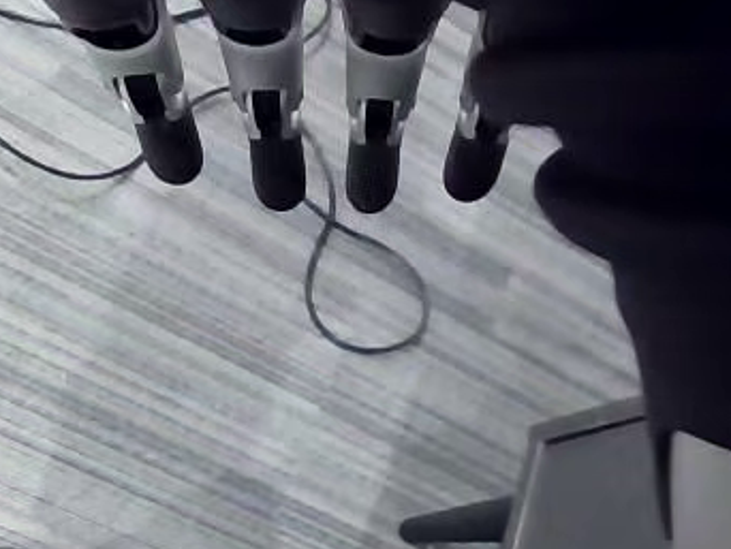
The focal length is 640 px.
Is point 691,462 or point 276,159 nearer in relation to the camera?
point 691,462

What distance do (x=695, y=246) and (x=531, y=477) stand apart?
1.347 feet

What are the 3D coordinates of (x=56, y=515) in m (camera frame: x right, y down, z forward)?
(-0.251, 0.197, 0.542)

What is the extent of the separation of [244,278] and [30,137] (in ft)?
0.759

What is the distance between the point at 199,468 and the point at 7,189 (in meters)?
0.304

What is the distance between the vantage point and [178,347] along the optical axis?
0.611 meters

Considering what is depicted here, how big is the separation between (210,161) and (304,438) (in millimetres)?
297

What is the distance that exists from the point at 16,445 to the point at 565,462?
43.8 cm

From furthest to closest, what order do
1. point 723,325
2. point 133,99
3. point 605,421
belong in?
point 605,421, point 133,99, point 723,325

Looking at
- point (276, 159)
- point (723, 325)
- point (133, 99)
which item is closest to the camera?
point (723, 325)

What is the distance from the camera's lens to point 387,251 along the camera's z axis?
0.714 m

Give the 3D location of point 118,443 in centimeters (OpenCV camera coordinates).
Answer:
(-21.3, 14.6, 57.2)

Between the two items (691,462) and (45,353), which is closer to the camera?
(691,462)

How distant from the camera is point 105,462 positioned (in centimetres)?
56.5

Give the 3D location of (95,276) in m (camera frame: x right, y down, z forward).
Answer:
(-0.245, 0.002, 0.605)

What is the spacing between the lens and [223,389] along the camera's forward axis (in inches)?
24.13

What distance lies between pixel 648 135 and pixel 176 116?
122mm

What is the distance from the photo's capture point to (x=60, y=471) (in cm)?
55.2

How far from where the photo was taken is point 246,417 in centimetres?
61.2

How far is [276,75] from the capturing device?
146mm

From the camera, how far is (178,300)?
62.3cm

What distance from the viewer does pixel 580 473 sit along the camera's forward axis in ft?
1.278

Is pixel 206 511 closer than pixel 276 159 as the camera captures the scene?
No
